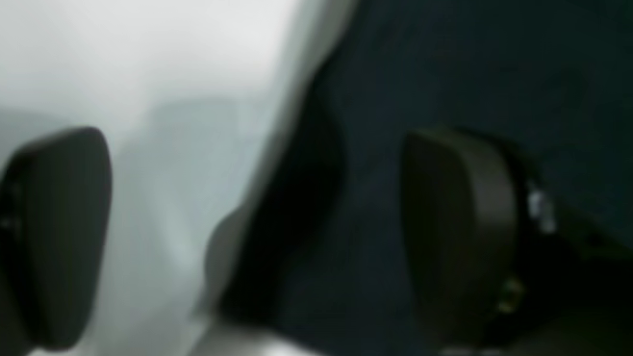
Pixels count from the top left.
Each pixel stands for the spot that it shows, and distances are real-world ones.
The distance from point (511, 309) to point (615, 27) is 6.5 inches.
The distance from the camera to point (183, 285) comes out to 5.5 inches.
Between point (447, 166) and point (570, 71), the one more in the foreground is point (447, 166).
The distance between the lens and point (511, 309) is 3.2 inches.
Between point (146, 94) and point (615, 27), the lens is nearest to point (146, 94).
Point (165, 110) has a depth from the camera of 5.4 inches.
